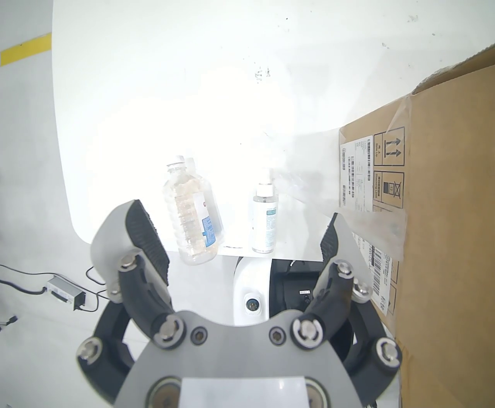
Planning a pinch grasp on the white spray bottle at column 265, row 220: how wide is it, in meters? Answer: I'd estimate 0.041 meters.
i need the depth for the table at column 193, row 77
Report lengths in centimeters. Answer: Maybe 30.4 centimeters.
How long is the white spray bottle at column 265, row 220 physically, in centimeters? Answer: Looks like 14.3 centimeters.
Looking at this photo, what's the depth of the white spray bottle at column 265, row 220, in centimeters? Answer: Depth: 30.0 centimeters.
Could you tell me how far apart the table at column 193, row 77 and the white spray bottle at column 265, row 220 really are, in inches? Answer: Approximately 10.6 inches.
